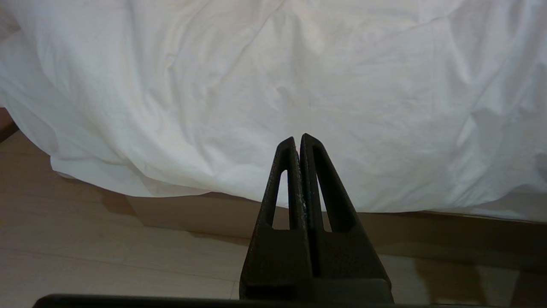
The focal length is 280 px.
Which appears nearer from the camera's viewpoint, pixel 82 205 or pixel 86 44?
pixel 86 44

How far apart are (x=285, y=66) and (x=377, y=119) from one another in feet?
0.467

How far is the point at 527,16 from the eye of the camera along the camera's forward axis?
0.374m

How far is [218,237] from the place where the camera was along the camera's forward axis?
80.9cm

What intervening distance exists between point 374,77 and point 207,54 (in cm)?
22.5

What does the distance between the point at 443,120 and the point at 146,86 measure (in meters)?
0.394

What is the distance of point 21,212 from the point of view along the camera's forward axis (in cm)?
91.2

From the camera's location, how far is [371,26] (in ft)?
1.268

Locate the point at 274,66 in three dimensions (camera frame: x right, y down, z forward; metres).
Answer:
(-0.003, -0.125, 0.378)

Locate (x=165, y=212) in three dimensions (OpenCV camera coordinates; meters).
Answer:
(-0.308, 0.151, 0.766)

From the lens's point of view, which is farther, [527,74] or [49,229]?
[49,229]

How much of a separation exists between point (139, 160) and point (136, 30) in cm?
19.0

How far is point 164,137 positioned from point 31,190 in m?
0.959

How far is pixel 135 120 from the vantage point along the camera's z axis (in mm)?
364

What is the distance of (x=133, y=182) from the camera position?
0.569 meters

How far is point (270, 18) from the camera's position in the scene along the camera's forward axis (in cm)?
41.4

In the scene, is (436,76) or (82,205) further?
(82,205)

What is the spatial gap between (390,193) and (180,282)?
2.013 feet

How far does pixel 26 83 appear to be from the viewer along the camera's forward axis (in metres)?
0.507

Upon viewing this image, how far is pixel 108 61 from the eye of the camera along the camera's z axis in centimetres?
37.0

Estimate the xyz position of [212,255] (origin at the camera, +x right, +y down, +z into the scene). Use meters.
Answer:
(-0.180, 0.274, 0.774)
